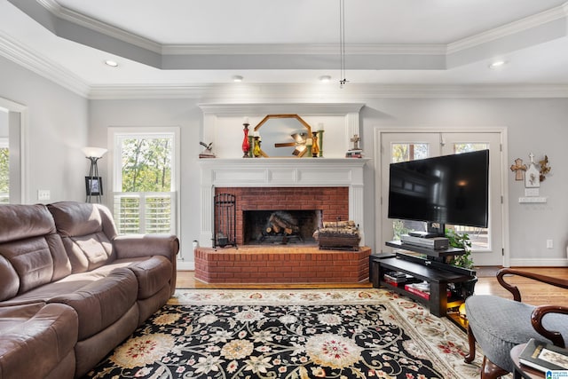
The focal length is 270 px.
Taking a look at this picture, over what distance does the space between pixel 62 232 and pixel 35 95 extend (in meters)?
1.78

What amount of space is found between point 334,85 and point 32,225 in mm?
3604

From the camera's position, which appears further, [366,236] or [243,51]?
[366,236]

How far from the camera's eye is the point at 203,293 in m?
2.95

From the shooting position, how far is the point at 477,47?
306cm

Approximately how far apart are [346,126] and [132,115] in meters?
3.09

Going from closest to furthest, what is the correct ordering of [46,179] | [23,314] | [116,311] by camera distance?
[23,314]
[116,311]
[46,179]

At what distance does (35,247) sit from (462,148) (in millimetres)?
4955

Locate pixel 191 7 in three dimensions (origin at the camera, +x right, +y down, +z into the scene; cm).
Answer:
(-88, -172, 252)

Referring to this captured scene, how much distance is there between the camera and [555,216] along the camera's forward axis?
3.80m

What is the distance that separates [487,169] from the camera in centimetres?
229

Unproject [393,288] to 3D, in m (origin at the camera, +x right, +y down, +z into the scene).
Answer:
(1.19, 1.08, 2.89)

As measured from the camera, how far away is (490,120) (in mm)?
3840

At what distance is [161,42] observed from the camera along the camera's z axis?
3.13 m

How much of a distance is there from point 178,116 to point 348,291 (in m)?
3.25

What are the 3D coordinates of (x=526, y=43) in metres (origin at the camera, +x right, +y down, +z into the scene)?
(2.54, -1.53, 2.79)

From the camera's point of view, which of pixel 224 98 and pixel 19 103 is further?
pixel 224 98

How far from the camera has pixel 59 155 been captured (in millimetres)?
3324

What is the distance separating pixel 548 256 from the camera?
379 cm

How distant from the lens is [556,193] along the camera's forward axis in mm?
3803

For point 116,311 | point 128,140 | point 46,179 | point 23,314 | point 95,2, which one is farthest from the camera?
point 128,140

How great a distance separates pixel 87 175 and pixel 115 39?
1953mm
